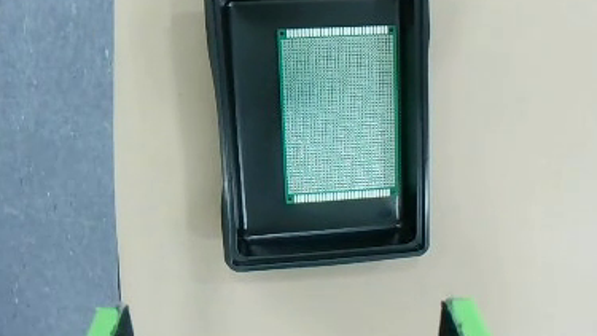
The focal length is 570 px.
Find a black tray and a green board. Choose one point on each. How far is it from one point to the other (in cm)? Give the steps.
Black tray: pixel (271, 233), depth ~ 40.0 cm
Green board: pixel (338, 72), depth ~ 38.1 cm
Difference in the image plane ~ 12.0 cm
Depth difference = 40.0 - 38.1 = 1.9 cm
Distance = sqrt(difference in the image plane**2 + depth difference**2) = sqrt(12.0**2 + 1.9**2) = 12.1 cm
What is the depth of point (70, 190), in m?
1.277
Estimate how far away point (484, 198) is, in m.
0.411
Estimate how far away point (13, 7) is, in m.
1.180
